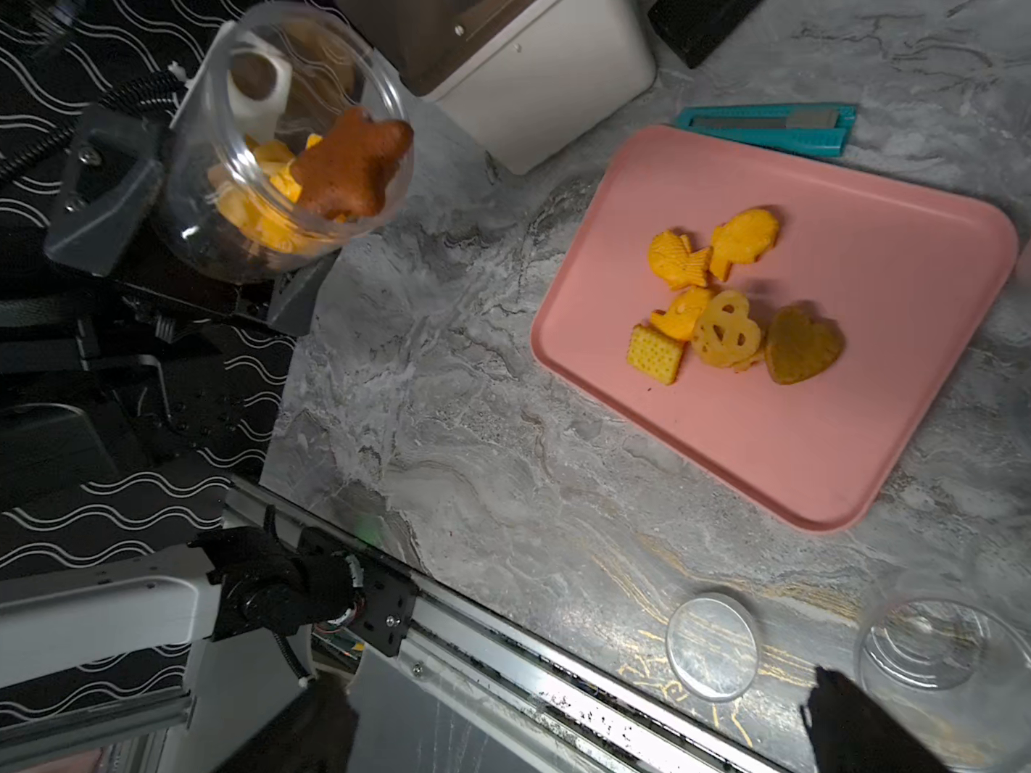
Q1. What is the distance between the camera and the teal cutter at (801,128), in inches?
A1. 14 inches

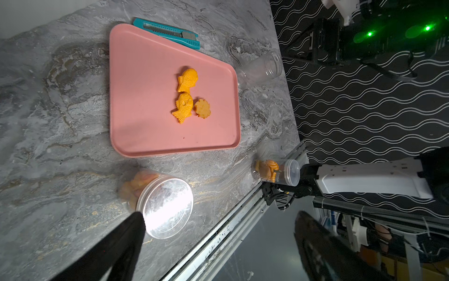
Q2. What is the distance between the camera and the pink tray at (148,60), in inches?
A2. 12 inches

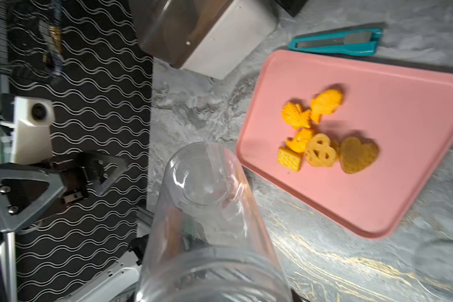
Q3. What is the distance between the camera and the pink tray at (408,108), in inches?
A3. 12 inches

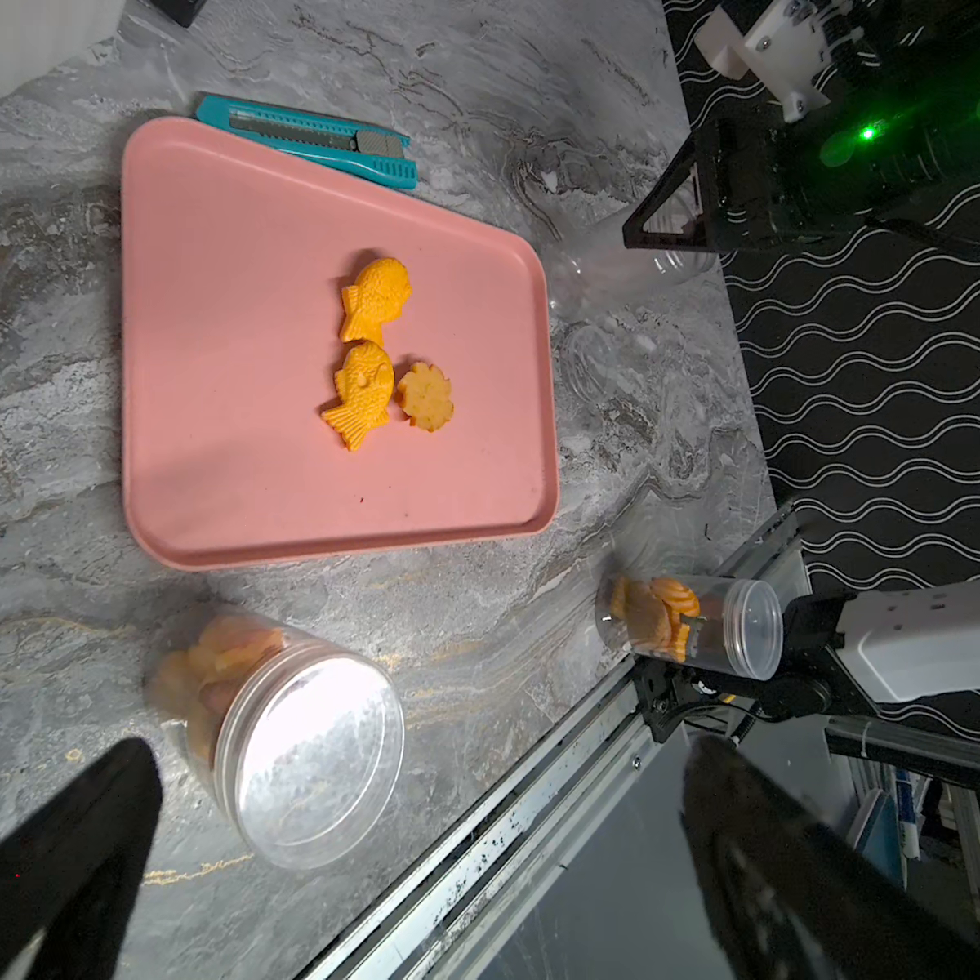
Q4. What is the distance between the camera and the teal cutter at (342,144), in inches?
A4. 14 inches

